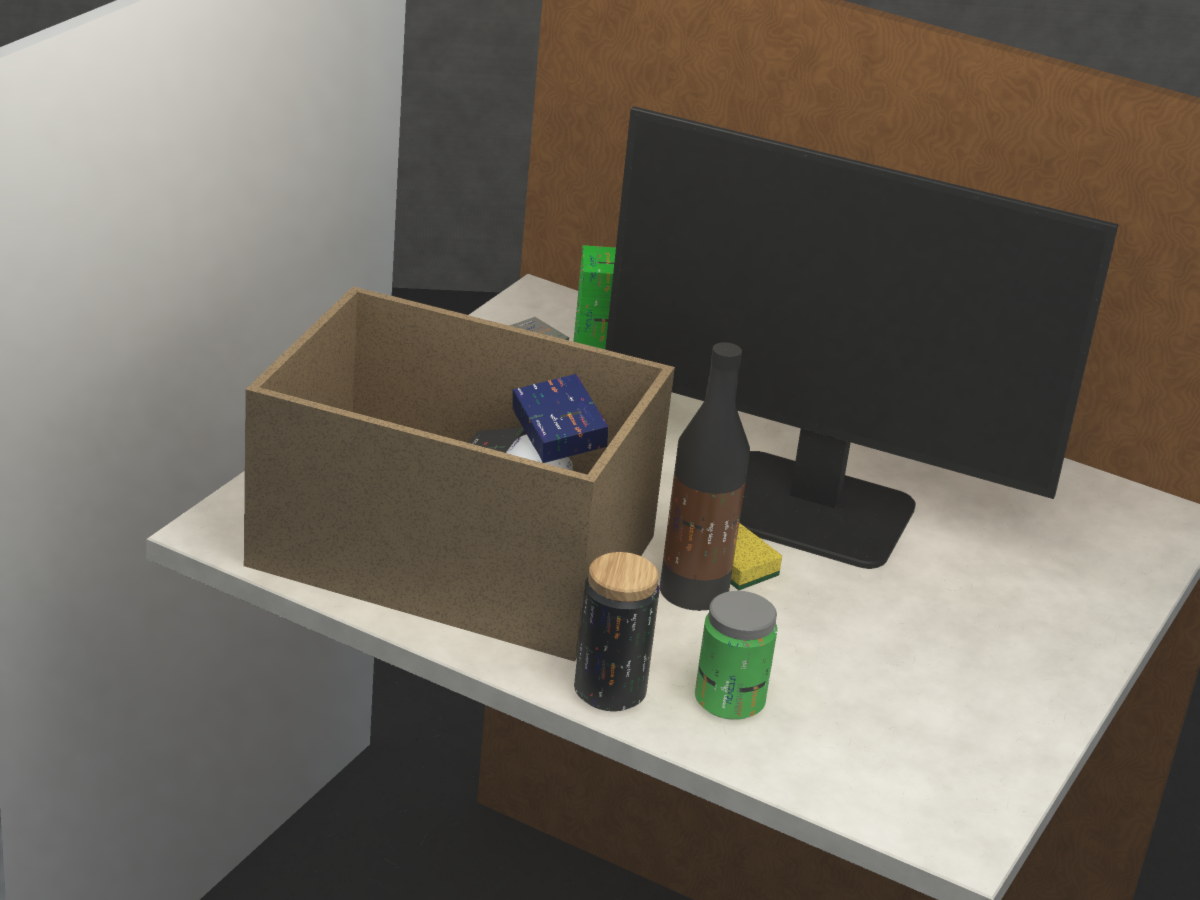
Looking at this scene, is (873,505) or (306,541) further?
(873,505)

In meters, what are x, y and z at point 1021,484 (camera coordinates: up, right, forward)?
(-0.038, 0.466, 2.491)

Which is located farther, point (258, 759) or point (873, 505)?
point (258, 759)

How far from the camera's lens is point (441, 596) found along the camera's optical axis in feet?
7.705

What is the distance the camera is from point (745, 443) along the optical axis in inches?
92.48

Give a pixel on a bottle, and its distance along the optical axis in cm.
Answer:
(707, 492), 234.9 cm

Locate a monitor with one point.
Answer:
(855, 319)

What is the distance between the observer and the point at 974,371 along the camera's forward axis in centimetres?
244.9

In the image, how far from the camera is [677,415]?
277.9 centimetres

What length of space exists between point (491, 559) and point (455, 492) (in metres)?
0.081

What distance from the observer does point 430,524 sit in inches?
90.89

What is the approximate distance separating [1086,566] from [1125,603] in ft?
0.248

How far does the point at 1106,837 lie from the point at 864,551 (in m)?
0.708

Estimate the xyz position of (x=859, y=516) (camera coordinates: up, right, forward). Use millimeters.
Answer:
(-77, 299, 2600)

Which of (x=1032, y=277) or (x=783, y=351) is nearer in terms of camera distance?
(x=1032, y=277)

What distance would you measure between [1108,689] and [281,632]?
134.3 cm

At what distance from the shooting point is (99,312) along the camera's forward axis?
262.8 centimetres

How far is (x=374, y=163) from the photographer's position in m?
3.068

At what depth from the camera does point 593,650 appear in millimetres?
2227
